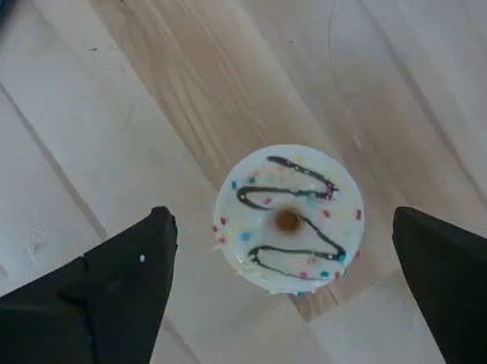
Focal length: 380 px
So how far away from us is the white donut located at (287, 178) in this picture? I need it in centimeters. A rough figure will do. 11
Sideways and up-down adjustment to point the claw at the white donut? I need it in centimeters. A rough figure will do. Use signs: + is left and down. [0, -1]
